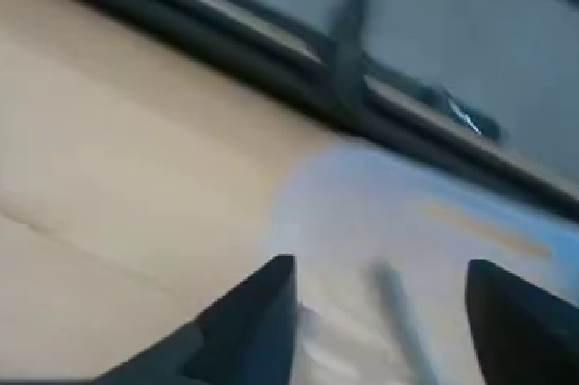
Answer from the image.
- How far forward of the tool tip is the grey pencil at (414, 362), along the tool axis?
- 9.2 cm or so.
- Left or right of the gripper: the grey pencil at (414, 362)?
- Right.
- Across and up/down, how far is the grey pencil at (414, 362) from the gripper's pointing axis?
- Move 2.9 cm to the right and 9.1 cm down.
